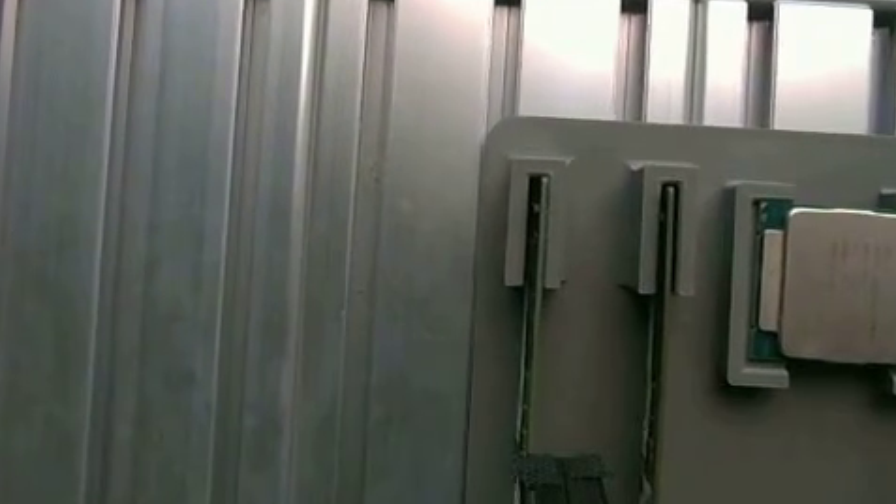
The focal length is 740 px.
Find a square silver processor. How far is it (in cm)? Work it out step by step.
Position in the image: (849, 260)
Edge pixels: (845, 361), (853, 211)
Size in the image = √((853 − 845)² + (361 − 211)²) = 150 px
Real size ≈ 4.2 cm
Distance = focal length × real size / size in the image = 740 × 4.2 / 150 = 20.7 cm
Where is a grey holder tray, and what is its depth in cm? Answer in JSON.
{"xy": [870, 467], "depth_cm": 21.9}
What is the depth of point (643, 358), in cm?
22.1
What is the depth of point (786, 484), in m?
0.22
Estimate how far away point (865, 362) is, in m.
0.21
